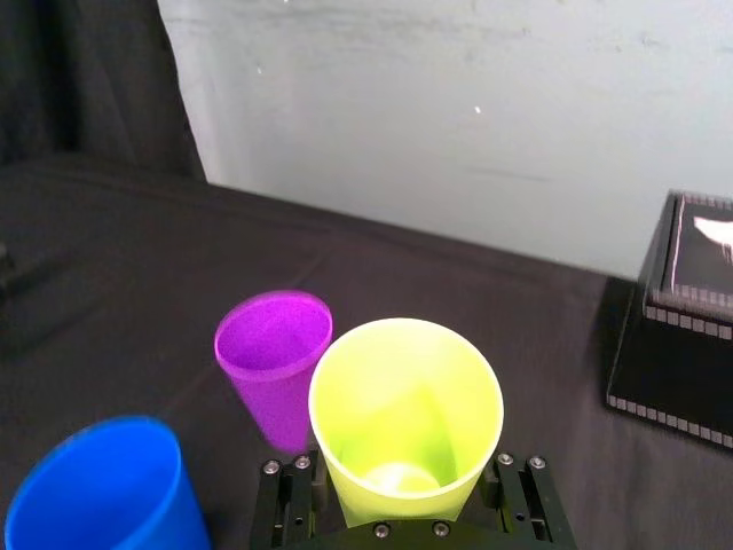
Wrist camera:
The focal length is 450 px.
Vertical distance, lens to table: 25 cm
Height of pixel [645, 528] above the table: 0 cm
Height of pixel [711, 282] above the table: 10 cm
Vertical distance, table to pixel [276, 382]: 8 cm
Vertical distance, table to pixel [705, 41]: 14 cm
